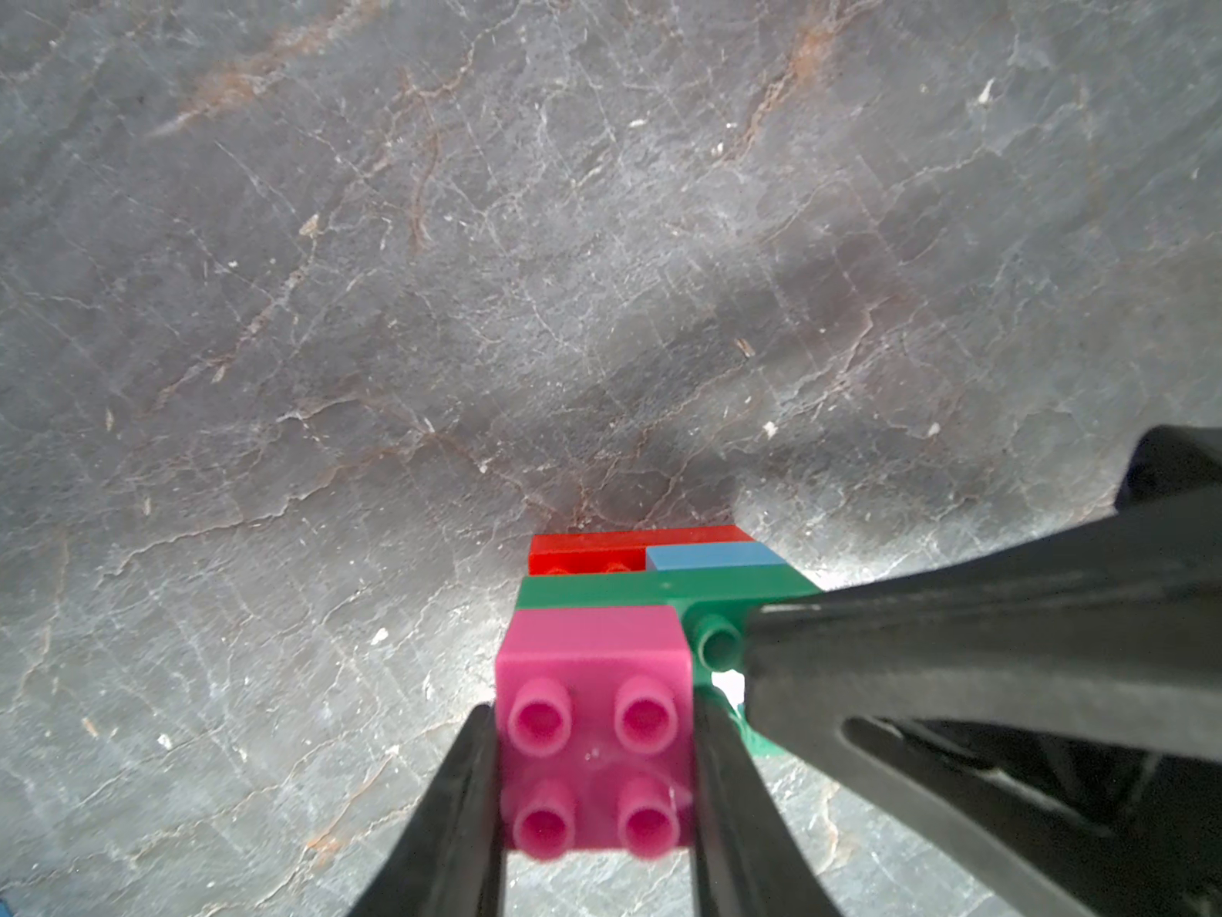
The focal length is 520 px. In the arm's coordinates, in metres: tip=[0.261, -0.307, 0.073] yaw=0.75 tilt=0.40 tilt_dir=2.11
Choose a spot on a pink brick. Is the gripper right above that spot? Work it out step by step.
Pink brick: pixel (592, 665)
Spot straight below the gripper: (590, 743)
Gap right in the picture ≈ -0.001 m
Gap up in the picture ≈ 0.020 m
Picture right, in the arm's axes = (cos(yaw), sin(yaw)) = (cos(0.75), sin(0.75)) = (0.732, 0.682)
Picture up, in the arm's axes = (-sin(yaw), cos(yaw)) = (-0.682, 0.732)
Move = gap right × picture right + gap up × picture up = -0.001 × (0.732, 0.682) + 0.020 × (-0.682, 0.732) = (-0.014, 0.014) m
New position = tip + move = (0.261, -0.307) + (-0.014, 0.014) = (0.247, -0.293) m
Length of the move = √((-0.014)² + 0.014²) = 0.01980 m
Lined up (within 0.02 m)? 0.01980 < 0.02, so yes
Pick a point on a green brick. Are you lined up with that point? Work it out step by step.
Green brick: pixel (661, 588)
Spot straight below the gripper: (590, 743)
Gap right in the picture ≈ 0.017 m
Gap up in the picture ≈ 0.021 m
Picture right, in the arm's axes = (cos(yaw), sin(yaw)) = (cos(0.75), sin(0.75)) = (0.732, 0.682)
Picture up, in the arm's axes = (-sin(yaw), cos(yaw)) = (-0.682, 0.732)
Move = gap right × picture right + gap up × picture up = 0.017 × (0.732, 0.682) + 0.021 × (-0.682, 0.732) = (-0.002, 0.027) m
New position = tip + move = (0.261, -0.307) + (-0.002, 0.027) = (0.259, -0.280) m
Length of the move = √((-0.002)² + 0.027²) = 0.027 m
Lined up (within 0.02 m)? 0.027 ≥ 0.02, so no
